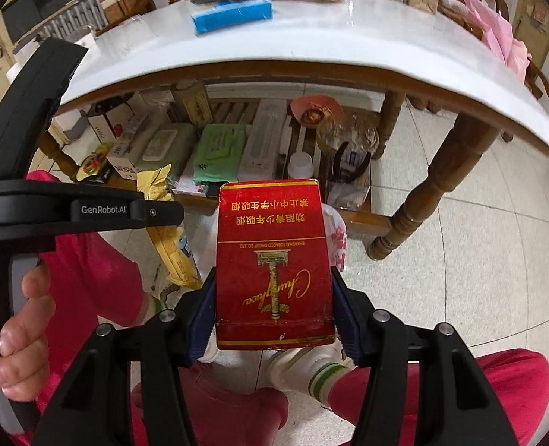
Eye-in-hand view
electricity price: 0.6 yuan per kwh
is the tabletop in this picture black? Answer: no, the tabletop is white.
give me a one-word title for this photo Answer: gripping
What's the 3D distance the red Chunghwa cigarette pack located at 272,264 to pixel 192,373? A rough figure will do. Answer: It's about 419 millimeters.
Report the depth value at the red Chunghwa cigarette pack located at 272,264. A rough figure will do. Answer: I'd say 105 millimeters.
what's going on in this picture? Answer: a black gripper is holding a red box upside down in front of a white-topped table with cluttered wooden shelving underneath, while a person in dark pink trousers sits nearby.
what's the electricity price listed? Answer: 0.6 yuan per kwh
